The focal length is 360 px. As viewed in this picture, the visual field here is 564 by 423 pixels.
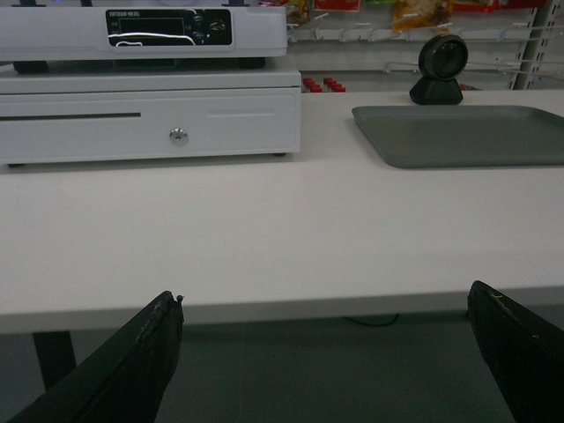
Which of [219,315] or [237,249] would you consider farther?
[237,249]

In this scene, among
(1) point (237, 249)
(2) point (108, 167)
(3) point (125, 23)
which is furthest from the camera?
(2) point (108, 167)

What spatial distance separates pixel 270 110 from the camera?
45.0 centimetres

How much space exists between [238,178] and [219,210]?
7.9cm

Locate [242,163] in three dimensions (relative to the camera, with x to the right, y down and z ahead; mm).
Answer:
(-61, -72, 477)

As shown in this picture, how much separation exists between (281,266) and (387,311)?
0.090m

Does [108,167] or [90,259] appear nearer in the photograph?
[90,259]

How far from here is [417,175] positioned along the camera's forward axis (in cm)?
45.4

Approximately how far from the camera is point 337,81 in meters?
1.374

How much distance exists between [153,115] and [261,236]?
227 millimetres

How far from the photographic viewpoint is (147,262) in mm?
296

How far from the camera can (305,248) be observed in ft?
1.021

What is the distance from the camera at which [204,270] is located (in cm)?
28.6

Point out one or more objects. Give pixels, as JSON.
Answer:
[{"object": "tray", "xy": [467, 137]}]

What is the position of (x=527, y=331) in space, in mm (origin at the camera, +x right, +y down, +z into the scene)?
(53, 25, 77)

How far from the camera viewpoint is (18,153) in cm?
43.4

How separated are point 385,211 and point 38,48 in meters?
0.422

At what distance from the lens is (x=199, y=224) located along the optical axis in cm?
34.6
